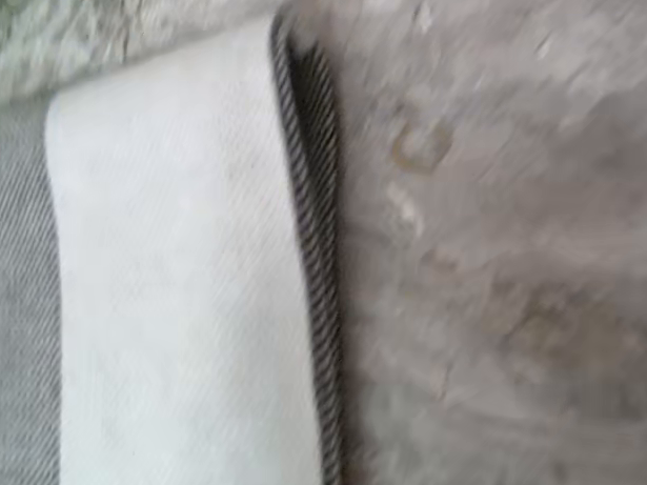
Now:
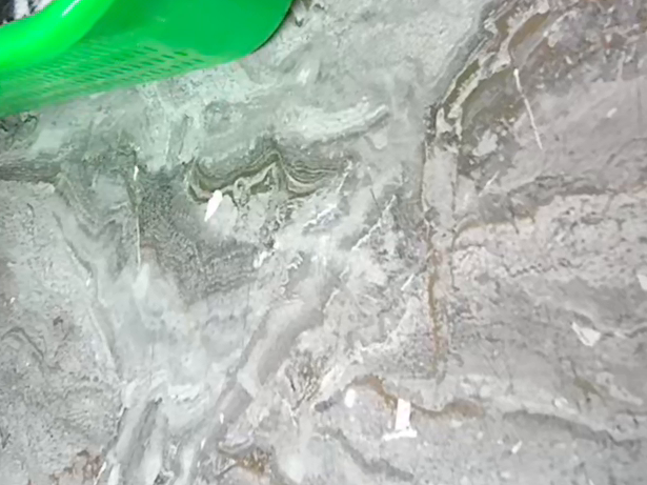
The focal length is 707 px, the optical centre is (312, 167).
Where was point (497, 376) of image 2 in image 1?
hidden
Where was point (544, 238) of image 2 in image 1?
out of view
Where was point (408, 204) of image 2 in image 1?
out of view
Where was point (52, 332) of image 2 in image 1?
out of view
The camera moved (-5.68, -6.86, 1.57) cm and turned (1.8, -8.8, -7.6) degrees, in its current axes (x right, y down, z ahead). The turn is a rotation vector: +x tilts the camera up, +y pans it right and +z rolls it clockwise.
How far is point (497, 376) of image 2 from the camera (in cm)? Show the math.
Same point in image 1: hidden, so can't triangulate
Estimated depth ~ 19.8 cm
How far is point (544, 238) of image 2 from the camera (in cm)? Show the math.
Same point in image 1: out of view, so can't triangulate
Estimated depth ~ 19.9 cm
